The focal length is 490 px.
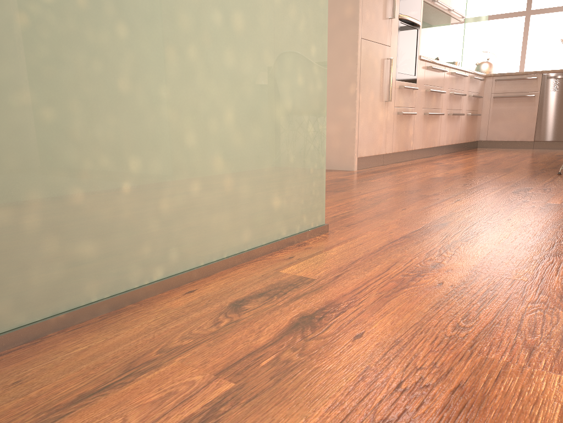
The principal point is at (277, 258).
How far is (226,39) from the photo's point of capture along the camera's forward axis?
110 centimetres

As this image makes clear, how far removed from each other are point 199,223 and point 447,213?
114 cm

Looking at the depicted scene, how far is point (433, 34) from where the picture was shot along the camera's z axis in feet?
20.8

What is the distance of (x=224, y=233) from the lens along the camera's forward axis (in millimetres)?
1191

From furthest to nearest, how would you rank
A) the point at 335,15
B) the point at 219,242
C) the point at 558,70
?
the point at 558,70, the point at 335,15, the point at 219,242

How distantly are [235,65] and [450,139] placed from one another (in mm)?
4658

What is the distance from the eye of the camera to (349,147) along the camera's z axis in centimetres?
354

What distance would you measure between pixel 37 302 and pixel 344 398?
542 millimetres

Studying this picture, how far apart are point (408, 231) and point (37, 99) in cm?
116

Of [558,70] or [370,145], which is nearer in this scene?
[370,145]

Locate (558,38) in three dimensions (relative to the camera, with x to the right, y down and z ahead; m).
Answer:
(5.63, -4.41, 9.73)

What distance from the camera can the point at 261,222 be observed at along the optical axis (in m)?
1.31

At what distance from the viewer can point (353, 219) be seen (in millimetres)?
1800

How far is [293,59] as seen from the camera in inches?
51.9

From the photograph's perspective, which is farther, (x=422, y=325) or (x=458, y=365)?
(x=422, y=325)

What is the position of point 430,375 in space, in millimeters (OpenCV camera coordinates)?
(217, 167, 691)

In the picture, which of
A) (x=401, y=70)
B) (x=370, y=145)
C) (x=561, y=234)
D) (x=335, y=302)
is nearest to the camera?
(x=335, y=302)

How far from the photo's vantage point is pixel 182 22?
0.99 meters

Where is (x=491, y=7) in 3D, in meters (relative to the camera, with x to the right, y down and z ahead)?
(4.54, -5.30, 10.29)

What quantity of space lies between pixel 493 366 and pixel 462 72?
534 centimetres

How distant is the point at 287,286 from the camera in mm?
1077

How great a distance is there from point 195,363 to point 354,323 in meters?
0.30

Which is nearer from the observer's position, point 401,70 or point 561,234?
point 561,234
